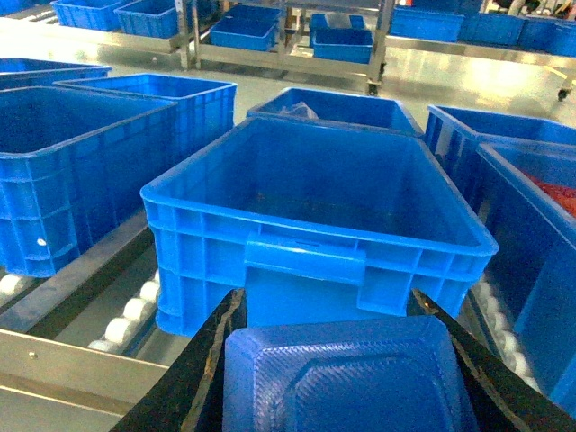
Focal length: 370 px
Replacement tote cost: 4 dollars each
Find the depth of point x=467, y=269. (Unit: cm) Just the number.
Answer: 31.0
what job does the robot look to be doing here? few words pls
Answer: moving an item at a bin station
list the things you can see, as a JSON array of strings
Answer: ["blue bins", "white rollers", "metal rails", "dark gripper fingers", "blue object in the gripper"]
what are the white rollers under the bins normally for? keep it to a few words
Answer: letting bins slide along easily
Tell me how far into the scene the blue bin at pixel x=306, y=247 sits, measured from the camera. (Unit: cm) Just the number.
Answer: 30.4
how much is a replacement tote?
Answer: A replacement tote costs 4 dollars.
